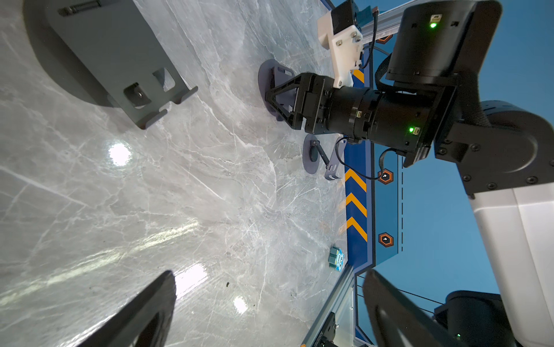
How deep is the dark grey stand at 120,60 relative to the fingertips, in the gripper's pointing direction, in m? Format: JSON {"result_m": 0.098}
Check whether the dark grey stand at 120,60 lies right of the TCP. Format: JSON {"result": false}
